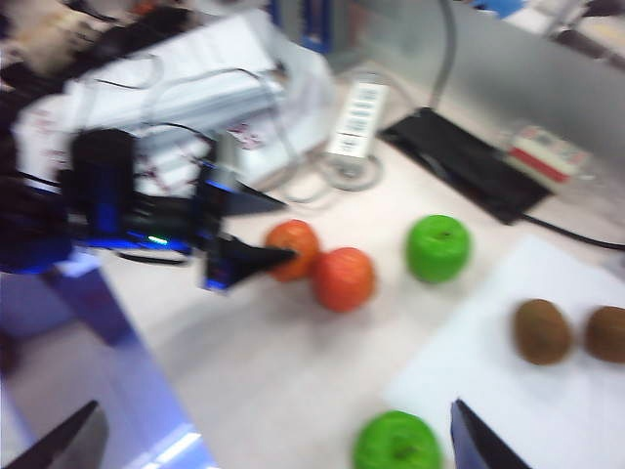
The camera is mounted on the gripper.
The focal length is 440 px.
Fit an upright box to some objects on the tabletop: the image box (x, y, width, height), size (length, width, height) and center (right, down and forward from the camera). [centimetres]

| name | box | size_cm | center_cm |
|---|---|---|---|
| green apple | [406, 215, 65, 67] | [6.8, 6.7, 7.1] | [14.6, 2.6, 53.1] |

